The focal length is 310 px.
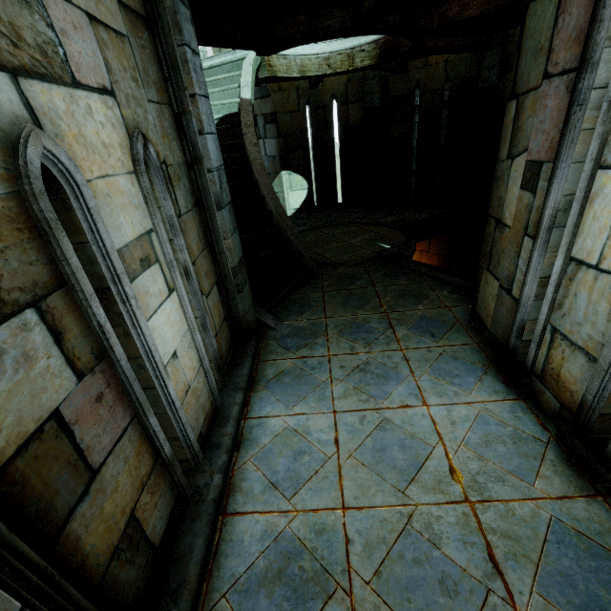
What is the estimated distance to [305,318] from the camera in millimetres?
4875

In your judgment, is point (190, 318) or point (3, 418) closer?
point (3, 418)

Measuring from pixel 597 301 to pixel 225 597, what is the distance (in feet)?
10.7

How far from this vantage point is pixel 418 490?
2406mm

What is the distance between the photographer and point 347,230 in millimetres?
8977

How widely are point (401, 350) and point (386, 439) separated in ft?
4.47

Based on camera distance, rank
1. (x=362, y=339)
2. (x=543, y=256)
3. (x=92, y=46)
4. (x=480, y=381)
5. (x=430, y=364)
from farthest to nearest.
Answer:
(x=362, y=339) → (x=430, y=364) → (x=480, y=381) → (x=543, y=256) → (x=92, y=46)

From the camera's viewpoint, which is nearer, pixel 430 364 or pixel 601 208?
pixel 601 208

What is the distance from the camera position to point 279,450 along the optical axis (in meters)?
2.85

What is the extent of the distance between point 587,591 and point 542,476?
0.71 metres

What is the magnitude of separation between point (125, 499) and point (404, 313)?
4007mm

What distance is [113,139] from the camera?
195 centimetres

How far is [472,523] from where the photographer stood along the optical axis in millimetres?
2168

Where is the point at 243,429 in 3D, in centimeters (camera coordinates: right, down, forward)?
(-63, 126, 311)

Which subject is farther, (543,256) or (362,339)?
(362,339)

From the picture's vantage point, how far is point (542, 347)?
285 centimetres

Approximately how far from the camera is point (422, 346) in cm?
396

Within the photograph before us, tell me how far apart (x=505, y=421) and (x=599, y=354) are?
3.22 ft

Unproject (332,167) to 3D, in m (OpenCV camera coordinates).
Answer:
(1.01, -5.10, 11.29)

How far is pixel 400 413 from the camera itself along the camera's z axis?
10.0 feet

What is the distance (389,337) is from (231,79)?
7.00 m

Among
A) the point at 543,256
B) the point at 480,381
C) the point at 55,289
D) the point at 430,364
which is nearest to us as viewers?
the point at 55,289

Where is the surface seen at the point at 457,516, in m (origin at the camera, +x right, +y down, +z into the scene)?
(1.10, 1.53, 2.21)
